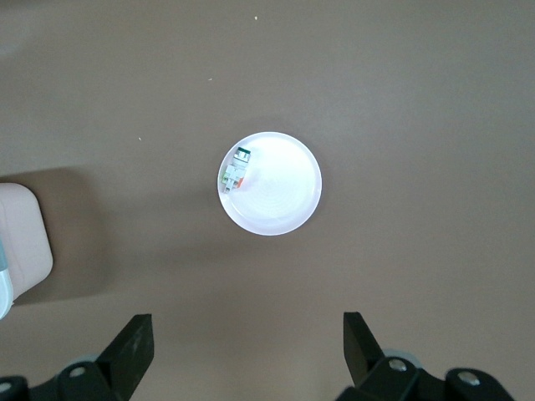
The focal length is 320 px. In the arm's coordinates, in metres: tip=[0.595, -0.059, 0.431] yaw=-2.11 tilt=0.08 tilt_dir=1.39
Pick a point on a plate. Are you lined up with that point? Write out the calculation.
Plate: pixel (277, 195)
Going straight down, the gripper lands at: (277, 200)
Gap right in the image ~ 0.000 m
Gap up in the image ~ 0.009 m
Image right, in the arm's axes = (cos(yaw), sin(yaw)) = (cos(-2.11), sin(-2.11)) = (-0.513, -0.858)
Image up, in the arm's axes = (-sin(yaw), cos(yaw)) = (0.858, -0.513)
Move = gap right * image right + gap up * image up = 0.000 * (-0.513, -0.858) + 0.009 * (0.858, -0.513) = (0.008, -0.005) m
Target = tip + move = (0.595, -0.059) + (0.008, -0.005) = (0.603, -0.064) m
Length of the move = sqrt(0.008**2 + (-0.005)**2) = 0.009 m
Lined up (within 0.02 m)? 0.009 < 0.02, so yes
